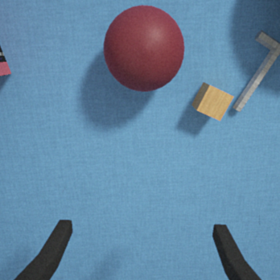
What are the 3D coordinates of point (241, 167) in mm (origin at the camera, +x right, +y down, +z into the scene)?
(116, 31, 285)

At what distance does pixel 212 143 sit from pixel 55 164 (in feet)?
0.57

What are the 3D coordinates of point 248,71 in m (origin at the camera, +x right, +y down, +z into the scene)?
(0.108, -0.068, 0.250)

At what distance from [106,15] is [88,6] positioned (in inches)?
0.67

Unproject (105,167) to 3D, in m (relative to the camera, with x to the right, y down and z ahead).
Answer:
(-0.039, 0.031, 0.284)

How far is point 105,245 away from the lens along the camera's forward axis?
12.58 inches

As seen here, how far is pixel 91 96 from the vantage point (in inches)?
10.16

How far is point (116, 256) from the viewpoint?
1.067 feet

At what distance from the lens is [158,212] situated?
0.30 metres

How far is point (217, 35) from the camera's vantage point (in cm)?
24.0

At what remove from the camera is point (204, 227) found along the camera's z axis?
0.31 meters

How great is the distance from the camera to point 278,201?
0.30 metres

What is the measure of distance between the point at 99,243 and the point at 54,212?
69 mm

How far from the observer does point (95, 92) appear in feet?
0.84

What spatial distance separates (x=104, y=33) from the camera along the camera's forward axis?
23.9cm
